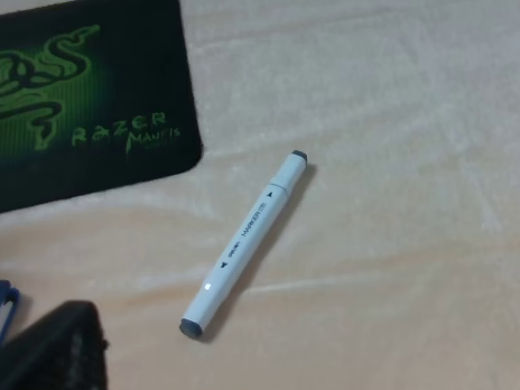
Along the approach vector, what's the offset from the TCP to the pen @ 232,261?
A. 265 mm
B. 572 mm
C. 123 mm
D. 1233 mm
A. 265 mm
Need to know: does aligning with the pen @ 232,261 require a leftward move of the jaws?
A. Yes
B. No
A. Yes
